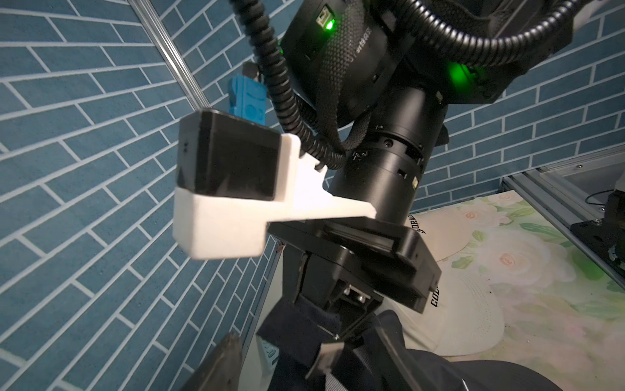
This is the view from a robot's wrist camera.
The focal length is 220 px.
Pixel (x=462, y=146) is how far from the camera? Roughly 59.8 centimetres
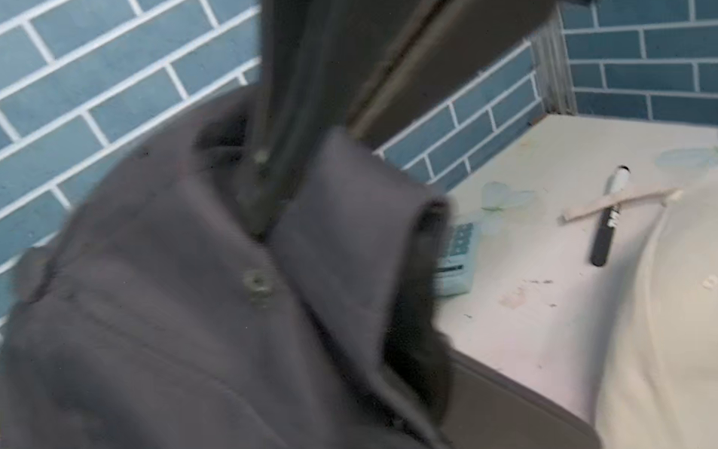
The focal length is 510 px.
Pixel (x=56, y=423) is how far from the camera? Roughly 12.2 centimetres
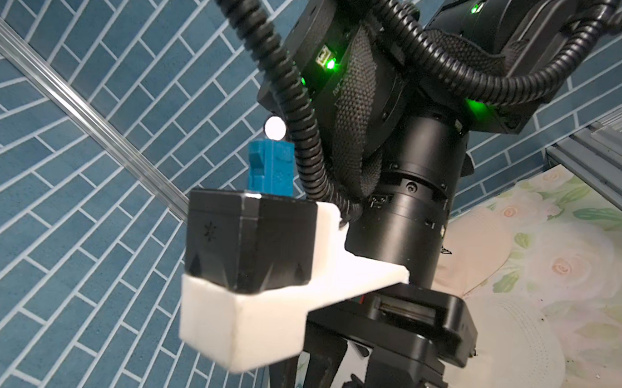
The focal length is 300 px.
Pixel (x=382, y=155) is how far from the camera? Roughly 16.3 centimetres
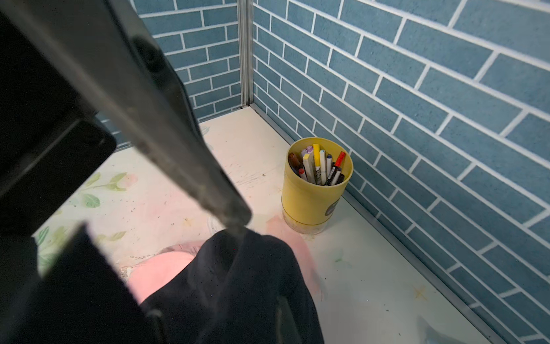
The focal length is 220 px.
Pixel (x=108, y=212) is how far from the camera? Roughly 46.6 centimetres
